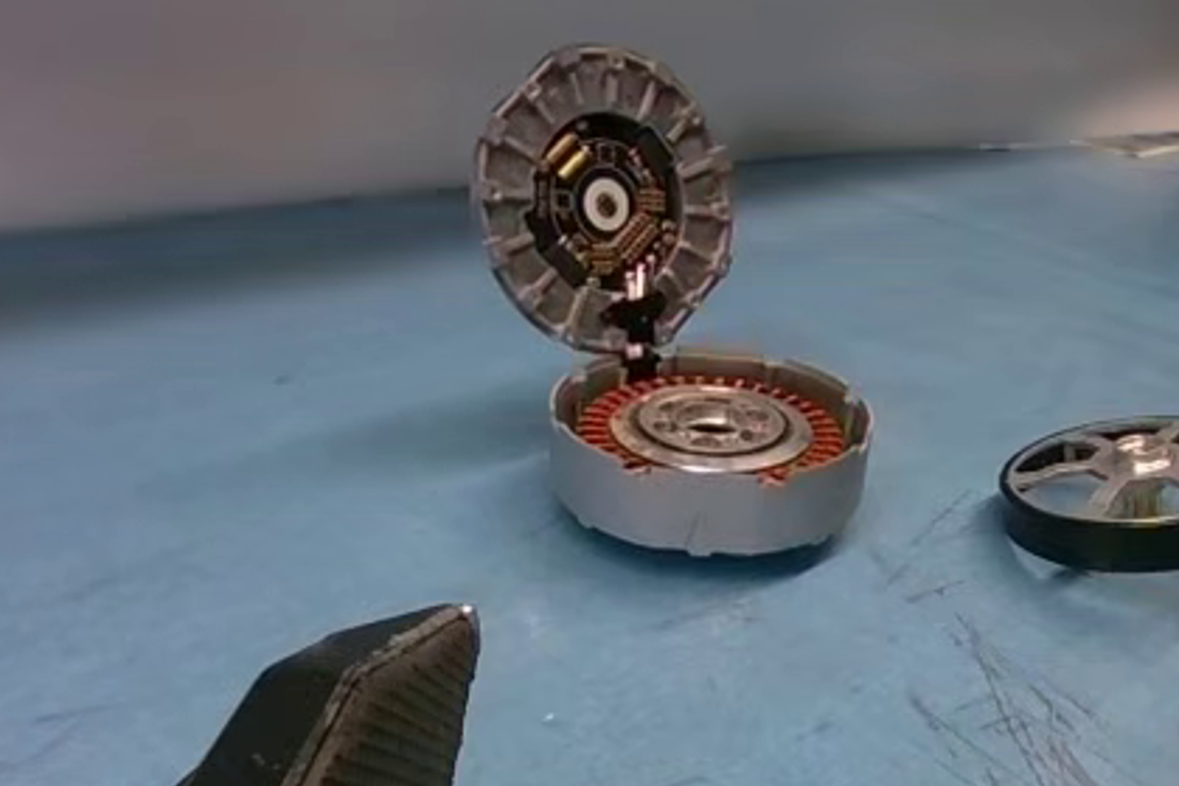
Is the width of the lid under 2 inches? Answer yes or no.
No
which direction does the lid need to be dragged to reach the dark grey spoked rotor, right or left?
right
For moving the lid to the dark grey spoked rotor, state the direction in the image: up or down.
down
